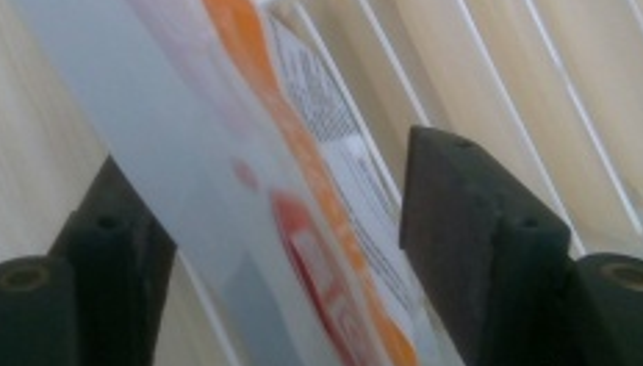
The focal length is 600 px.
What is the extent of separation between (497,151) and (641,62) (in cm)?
6.7

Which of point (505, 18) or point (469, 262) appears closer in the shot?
point (469, 262)

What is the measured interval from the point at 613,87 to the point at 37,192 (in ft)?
0.836

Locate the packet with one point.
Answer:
(261,203)

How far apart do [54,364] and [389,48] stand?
22.4 cm

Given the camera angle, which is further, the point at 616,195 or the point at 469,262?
the point at 616,195

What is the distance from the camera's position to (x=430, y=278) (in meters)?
0.097

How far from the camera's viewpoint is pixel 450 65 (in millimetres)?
266

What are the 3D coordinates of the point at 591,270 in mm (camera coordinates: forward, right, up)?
(75, 31, -10)

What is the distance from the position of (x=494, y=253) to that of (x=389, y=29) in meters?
0.201

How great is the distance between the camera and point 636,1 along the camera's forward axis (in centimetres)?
26.3

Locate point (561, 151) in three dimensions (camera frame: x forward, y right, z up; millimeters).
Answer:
(273, 101, 14)

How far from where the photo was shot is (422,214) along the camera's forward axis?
10.0 cm

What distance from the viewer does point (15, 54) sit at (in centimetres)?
25.3

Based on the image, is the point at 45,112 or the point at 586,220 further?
the point at 586,220

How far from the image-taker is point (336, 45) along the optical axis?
0.263 meters

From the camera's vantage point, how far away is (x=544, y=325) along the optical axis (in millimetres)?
80

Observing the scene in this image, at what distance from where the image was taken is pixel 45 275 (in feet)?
0.217
